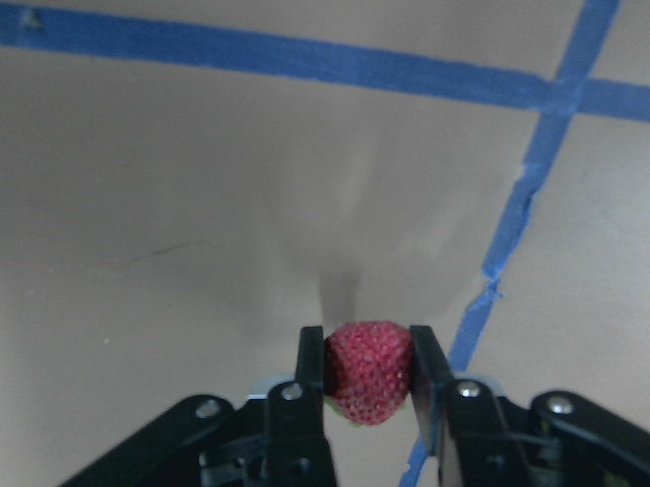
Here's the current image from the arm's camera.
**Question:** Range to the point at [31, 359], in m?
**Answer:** 0.168 m

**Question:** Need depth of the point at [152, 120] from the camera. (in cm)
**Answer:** 12.7 cm

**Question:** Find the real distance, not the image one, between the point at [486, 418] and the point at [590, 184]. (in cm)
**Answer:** 8.8 cm

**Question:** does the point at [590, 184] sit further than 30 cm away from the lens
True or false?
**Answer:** False

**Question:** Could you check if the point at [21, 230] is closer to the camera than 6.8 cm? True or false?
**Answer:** False

